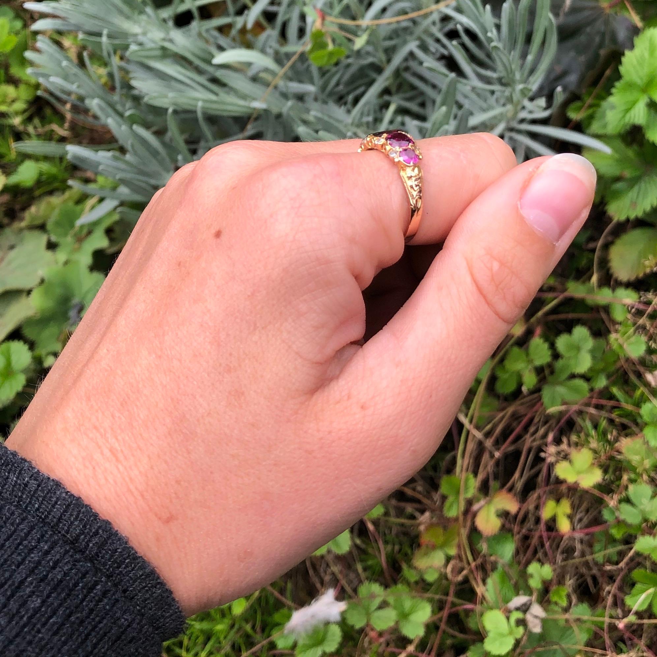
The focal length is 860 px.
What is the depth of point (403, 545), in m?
0.224
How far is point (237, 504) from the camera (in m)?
0.156
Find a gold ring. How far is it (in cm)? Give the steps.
Location: (405, 167)
Endpoints: (387, 130), (418, 226)
Size in pixels = sqrt((418 - 387)^2 + (226 - 130)^2) = 101 px
True size: about 1.9 cm
Distance = focal length * true size / size in pixels = 860 * 1.9 / 101 = 16.2 cm
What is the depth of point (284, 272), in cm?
15.1
